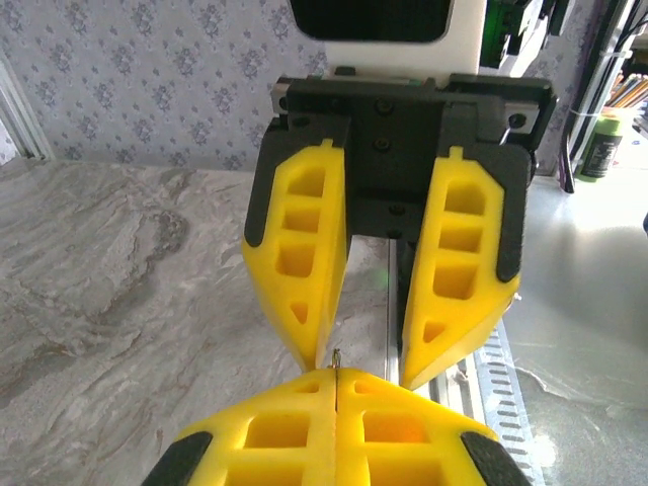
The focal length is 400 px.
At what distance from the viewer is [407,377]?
9.8cm

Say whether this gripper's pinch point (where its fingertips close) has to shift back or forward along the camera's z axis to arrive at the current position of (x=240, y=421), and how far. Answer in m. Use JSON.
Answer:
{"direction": "back", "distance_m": 0.026}

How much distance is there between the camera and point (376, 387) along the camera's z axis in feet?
0.26

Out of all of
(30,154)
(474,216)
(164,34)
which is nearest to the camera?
(474,216)

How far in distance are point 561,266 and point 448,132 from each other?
48.7 cm

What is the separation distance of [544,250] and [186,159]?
0.66 m

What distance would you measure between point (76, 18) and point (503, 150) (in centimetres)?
80.0

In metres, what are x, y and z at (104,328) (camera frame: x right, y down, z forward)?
(-0.249, 0.094, 0.438)

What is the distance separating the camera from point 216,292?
483 mm

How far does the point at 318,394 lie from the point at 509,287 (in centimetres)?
5.7

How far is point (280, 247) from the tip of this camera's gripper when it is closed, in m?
0.04

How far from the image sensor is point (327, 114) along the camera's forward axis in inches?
5.23

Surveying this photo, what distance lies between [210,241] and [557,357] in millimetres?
447

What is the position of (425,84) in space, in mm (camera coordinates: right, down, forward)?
(33, -54, 135)

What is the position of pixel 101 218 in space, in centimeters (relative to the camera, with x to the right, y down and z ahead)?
(-34.4, -3.9, 59.8)

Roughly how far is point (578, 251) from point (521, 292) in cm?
13.1

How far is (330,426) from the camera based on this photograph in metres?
0.07

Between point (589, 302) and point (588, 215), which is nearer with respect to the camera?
point (589, 302)

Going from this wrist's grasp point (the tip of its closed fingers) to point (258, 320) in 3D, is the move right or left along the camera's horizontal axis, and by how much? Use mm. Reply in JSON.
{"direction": "left", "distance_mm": 81}

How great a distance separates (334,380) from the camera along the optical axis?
82 millimetres

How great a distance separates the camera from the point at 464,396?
380mm

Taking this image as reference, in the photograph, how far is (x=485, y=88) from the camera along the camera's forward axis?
0.13 metres

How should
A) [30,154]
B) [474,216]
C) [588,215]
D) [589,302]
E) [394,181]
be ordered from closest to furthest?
[474,216] < [394,181] < [589,302] < [588,215] < [30,154]

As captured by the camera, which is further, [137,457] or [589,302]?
[589,302]

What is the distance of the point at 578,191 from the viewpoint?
0.66 metres

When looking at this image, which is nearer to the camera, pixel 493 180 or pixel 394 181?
pixel 493 180

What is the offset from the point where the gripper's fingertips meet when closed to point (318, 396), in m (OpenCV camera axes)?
(-0.003, -0.006, -0.017)
